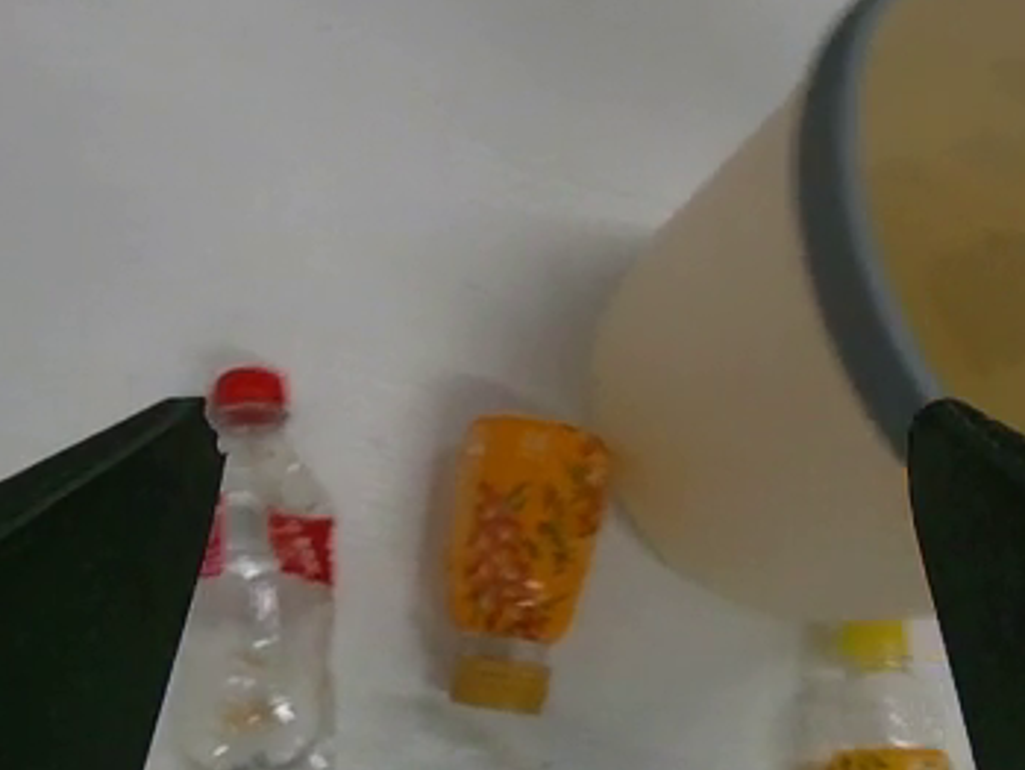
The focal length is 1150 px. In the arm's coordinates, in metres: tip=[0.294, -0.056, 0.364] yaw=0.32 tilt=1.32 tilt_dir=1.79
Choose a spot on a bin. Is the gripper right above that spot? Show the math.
Bin: pixel (726, 430)
Going straight down, the gripper lands at: (263, 664)
Gap right in the picture ≈ 0.150 m
Gap up in the picture ≈ 0.082 m
Picture right, in the arm's axes = (cos(yaw), sin(yaw)) = (cos(0.32), sin(0.32)) = (0.949, 0.315)
Picture up, in the arm's axes = (-sin(yaw), cos(yaw)) = (-0.315, 0.949)
Move = gap right × picture right + gap up × picture up = 0.150 × (0.949, 0.315) + 0.082 × (-0.315, 0.949) = (0.117, 0.125) m
Goal = tip + move = (0.294, -0.056) + (0.117, 0.125) = (0.411, 0.069) m
Distance to move = √(0.117² + 0.125²) = 0.171 m
Lined up (within 0.02 m)? 0.171 ≥ 0.02, so no
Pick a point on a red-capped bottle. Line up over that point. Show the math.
Red-capped bottle: pixel (259, 589)
Going straight down, the gripper lands at: (263, 664)
Gap right in the picture ≈ -0.005 m
Gap up in the picture ≈ 0.025 m
Picture right, in the arm's axes = (cos(yaw), sin(yaw)) = (cos(0.32), sin(0.32)) = (0.949, 0.315)
Picture up, in the arm's axes = (-sin(yaw), cos(yaw)) = (-0.315, 0.949)
Move = gap right × picture right + gap up × picture up = -0.005 × (0.949, 0.315) + 0.025 × (-0.315, 0.949) = (-0.013, 0.022) m
Goal = tip + move = (0.294, -0.056) + (-0.013, 0.022) = (0.281, -0.034) m
Distance to move = √((-0.013)² + 0.022²) = 0.026 m
Lined up before the move (within 0.02 m)? 0.026 ≥ 0.02, so no
